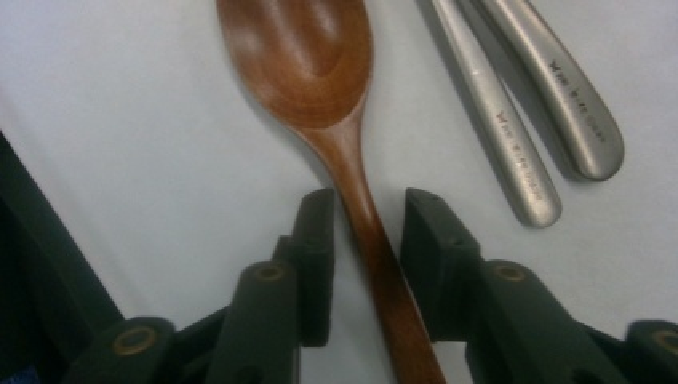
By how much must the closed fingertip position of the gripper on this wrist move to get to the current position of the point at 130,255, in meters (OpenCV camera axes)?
(-0.077, 0.014, 0.000)

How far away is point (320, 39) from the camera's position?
0.099m

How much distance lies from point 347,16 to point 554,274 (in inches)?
4.03

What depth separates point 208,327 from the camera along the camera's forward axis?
6.3 cm

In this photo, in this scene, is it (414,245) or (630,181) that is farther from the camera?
(630,181)

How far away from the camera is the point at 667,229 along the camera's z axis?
11.0 centimetres

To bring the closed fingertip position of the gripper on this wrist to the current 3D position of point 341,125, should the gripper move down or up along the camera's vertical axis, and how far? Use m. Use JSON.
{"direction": "up", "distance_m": 0.026}

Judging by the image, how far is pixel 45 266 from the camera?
112mm

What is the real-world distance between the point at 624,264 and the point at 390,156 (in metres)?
0.083

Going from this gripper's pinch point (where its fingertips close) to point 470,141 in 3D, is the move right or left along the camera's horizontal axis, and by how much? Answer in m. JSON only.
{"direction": "right", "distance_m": 0.034}

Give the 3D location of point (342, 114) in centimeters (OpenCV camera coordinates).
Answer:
(0.1, -2.3, 10.2)

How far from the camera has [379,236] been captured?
0.100 m

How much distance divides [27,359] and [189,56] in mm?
110

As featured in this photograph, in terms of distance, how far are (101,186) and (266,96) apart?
0.207ft

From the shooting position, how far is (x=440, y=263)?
69 mm

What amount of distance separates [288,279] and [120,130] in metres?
0.086

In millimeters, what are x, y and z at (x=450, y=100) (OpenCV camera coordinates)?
(36, -29, 111)

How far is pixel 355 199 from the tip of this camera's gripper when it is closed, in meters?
0.011

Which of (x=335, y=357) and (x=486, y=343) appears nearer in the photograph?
(x=486, y=343)

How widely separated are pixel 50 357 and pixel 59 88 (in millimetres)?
87

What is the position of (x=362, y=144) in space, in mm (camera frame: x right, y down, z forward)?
(8, -15, 112)

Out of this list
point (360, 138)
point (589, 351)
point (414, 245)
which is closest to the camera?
point (589, 351)

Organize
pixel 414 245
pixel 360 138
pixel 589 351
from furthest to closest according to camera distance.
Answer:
1. pixel 360 138
2. pixel 414 245
3. pixel 589 351

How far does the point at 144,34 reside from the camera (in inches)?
4.41

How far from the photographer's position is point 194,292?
112 millimetres

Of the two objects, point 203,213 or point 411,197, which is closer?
point 411,197

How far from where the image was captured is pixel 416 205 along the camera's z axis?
0.083 m
